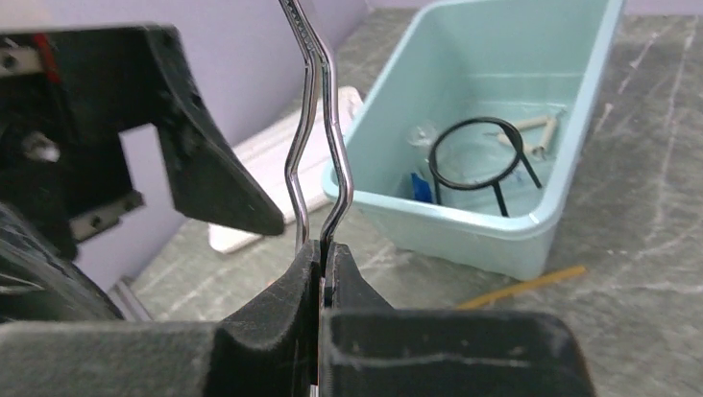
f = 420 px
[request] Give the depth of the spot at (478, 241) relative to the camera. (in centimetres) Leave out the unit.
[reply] 35.1
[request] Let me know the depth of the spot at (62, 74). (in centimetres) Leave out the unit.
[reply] 17.6
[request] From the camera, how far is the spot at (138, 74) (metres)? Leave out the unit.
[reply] 0.208
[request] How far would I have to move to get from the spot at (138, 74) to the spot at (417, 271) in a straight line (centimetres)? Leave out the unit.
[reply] 35.1
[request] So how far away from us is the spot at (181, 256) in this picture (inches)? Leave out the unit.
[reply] 26.1
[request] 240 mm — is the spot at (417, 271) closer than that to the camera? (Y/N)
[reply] N
